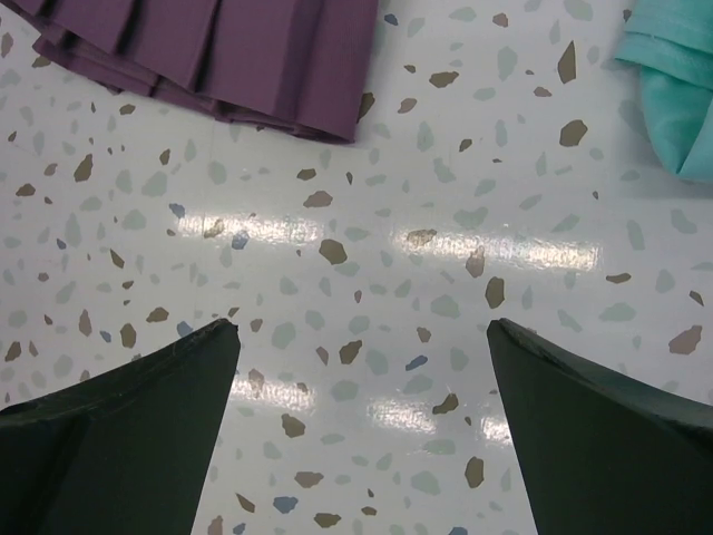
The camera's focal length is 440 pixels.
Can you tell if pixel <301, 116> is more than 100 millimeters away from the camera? yes
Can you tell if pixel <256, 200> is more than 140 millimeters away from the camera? yes
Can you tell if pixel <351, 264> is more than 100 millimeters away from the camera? yes
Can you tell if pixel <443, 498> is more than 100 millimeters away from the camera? yes
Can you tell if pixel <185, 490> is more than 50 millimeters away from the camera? yes
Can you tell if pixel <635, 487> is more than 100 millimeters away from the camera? no
